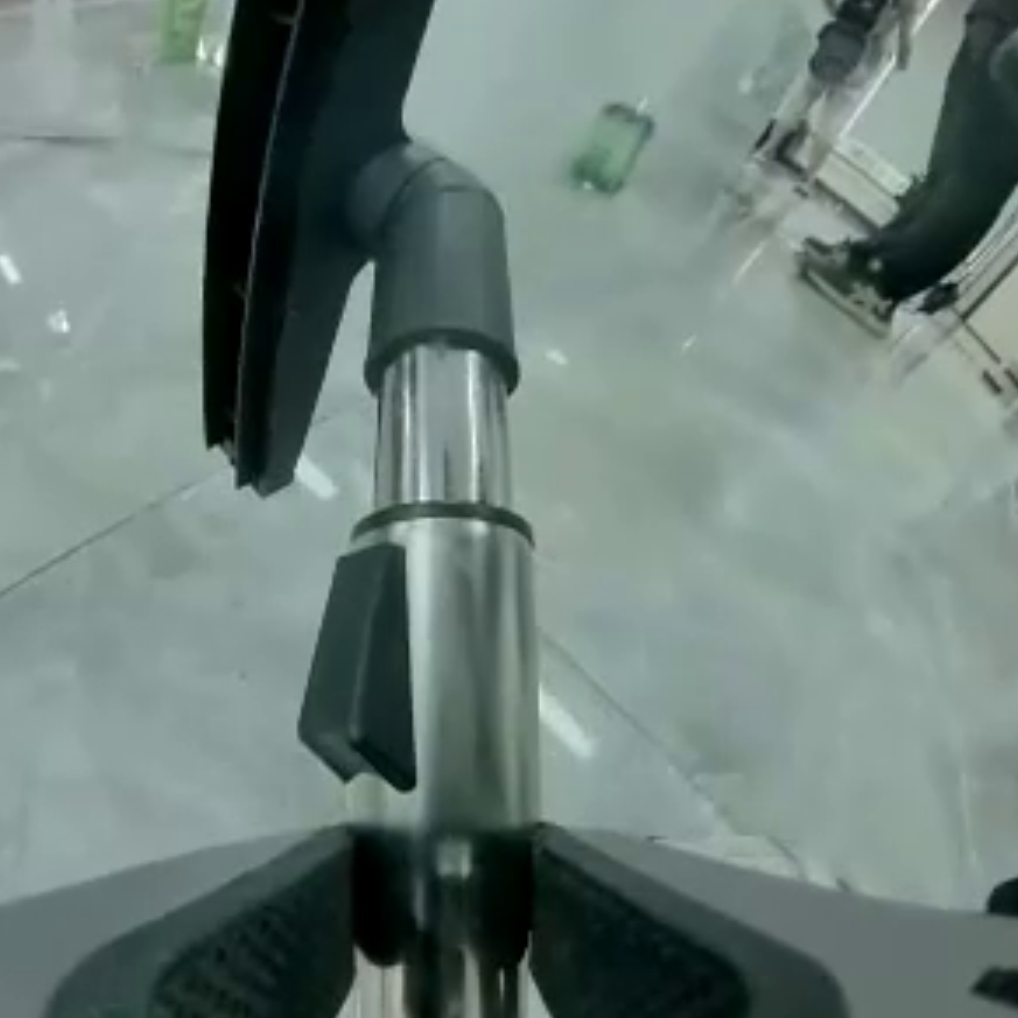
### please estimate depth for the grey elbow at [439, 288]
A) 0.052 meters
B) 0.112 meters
B)

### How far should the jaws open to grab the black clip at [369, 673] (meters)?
0.019 meters

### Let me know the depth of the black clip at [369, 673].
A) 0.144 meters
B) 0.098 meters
B)

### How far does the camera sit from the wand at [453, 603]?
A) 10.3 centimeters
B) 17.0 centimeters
A)

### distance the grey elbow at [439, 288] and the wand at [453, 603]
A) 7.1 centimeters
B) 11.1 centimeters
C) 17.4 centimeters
A)

